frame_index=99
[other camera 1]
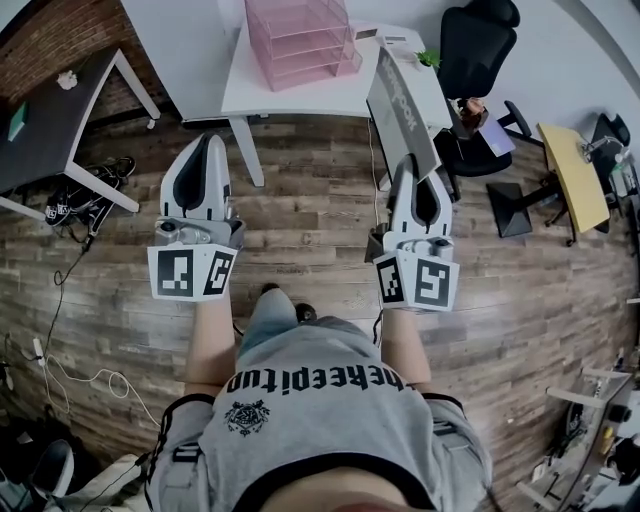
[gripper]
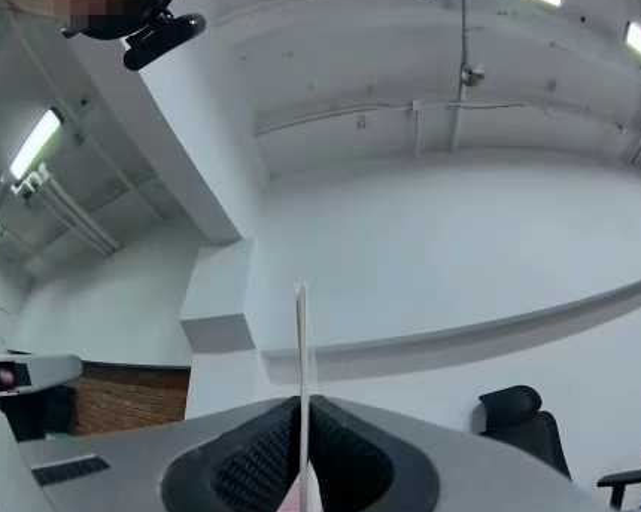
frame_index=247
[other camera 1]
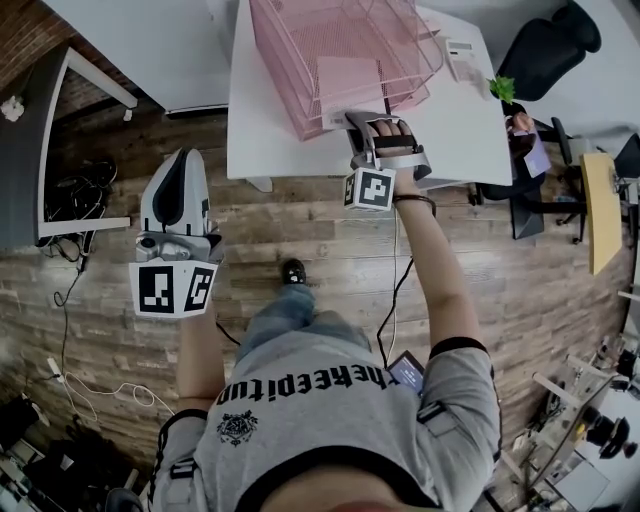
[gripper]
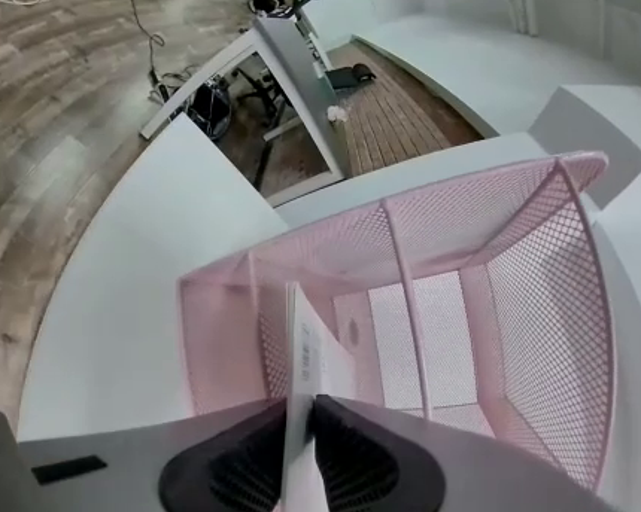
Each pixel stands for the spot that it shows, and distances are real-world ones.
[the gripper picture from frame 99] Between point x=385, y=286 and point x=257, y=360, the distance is 778 mm.
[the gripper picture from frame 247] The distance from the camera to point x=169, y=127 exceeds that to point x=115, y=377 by 85 mm.
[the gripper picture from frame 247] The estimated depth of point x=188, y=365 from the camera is 146 mm.
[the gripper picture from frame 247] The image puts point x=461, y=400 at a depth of 294 mm.
